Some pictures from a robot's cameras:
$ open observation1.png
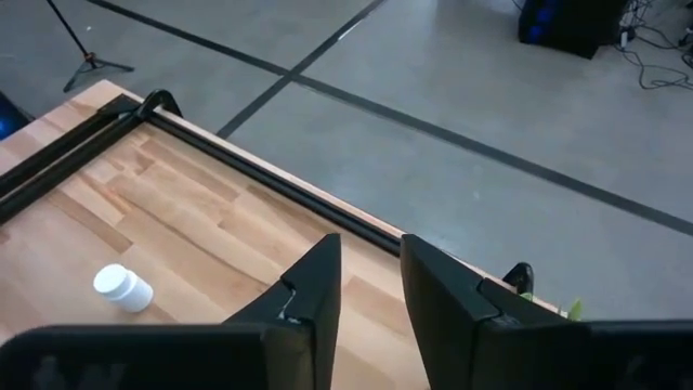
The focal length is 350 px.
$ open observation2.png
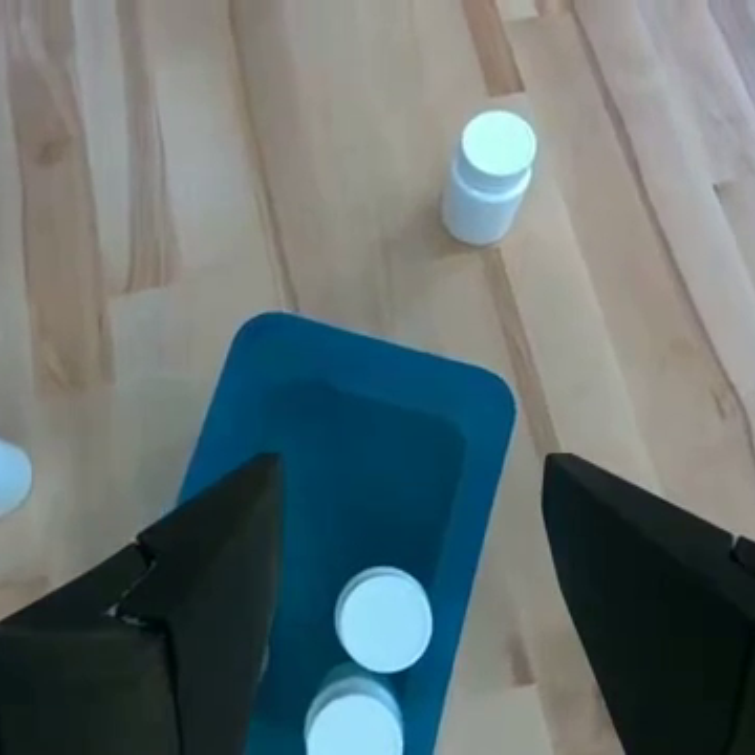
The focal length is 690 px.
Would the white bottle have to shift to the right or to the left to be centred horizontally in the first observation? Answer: right
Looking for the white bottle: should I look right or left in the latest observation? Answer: right
